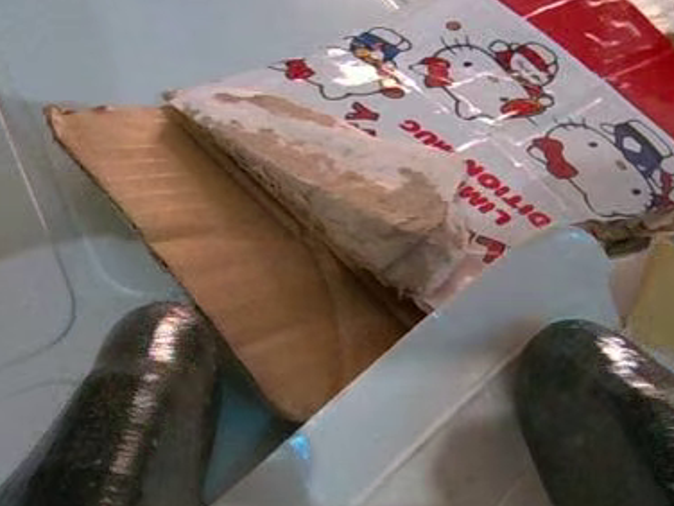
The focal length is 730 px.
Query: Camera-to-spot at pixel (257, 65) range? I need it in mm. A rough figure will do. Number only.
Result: 173
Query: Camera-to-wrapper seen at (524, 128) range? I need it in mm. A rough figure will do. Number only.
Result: 153
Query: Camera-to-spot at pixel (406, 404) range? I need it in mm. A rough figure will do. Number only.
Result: 104
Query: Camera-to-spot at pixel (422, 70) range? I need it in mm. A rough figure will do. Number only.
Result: 153
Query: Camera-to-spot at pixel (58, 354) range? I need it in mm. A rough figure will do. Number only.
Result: 110
